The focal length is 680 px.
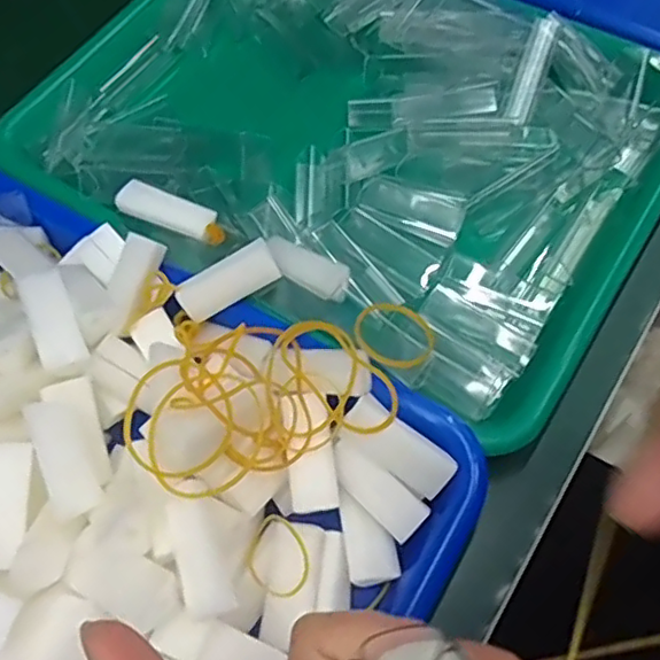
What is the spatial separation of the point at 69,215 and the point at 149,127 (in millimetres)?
76

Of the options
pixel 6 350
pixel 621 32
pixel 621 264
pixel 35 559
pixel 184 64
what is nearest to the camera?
pixel 35 559

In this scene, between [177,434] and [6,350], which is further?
[6,350]

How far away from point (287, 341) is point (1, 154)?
0.21 metres

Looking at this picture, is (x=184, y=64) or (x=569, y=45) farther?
(x=184, y=64)

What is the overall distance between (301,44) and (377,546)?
30.1 cm

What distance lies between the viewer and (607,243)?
0.34 m

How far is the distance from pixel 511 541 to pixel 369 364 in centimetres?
9.9

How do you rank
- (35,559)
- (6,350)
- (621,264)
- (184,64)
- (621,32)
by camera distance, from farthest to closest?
(184,64)
(621,32)
(621,264)
(6,350)
(35,559)

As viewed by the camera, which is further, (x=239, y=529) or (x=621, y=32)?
(x=621, y=32)

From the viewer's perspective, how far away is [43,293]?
0.29 metres

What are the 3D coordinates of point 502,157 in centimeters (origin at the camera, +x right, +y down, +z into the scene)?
(9.0, -9.0, 34.9)

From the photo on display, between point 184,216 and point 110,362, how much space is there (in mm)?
78

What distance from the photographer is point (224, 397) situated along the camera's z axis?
253 mm

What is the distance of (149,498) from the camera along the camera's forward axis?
0.25 m

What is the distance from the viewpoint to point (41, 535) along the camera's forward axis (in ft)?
0.81

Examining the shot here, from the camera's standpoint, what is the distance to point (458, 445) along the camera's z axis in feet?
0.92

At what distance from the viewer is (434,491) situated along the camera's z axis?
0.877ft

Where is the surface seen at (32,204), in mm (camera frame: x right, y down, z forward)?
(-154, -65, 351)

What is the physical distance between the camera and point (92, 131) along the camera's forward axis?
0.38m

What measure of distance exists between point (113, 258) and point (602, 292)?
23.4 centimetres

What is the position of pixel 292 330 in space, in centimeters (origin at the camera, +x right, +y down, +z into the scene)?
(-1.6, 0.0, 29.5)

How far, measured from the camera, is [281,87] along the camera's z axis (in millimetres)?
406
